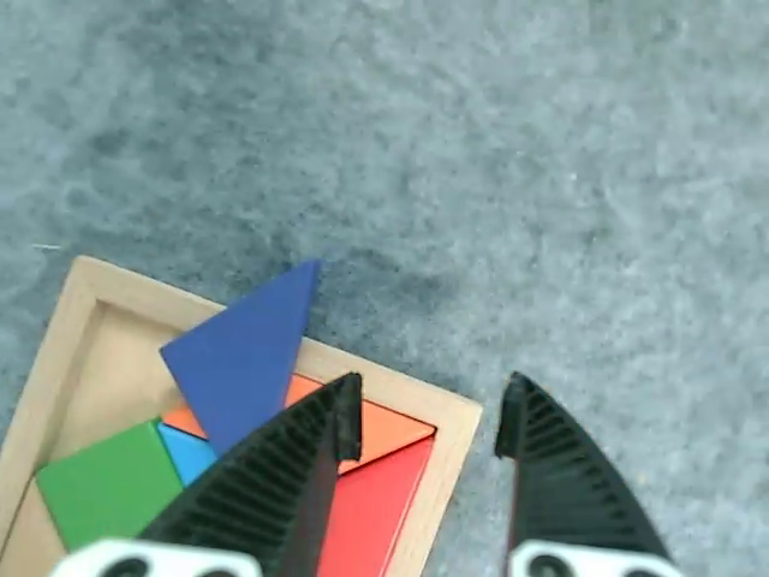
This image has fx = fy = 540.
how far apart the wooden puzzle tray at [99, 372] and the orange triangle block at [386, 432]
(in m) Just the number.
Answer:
0.082
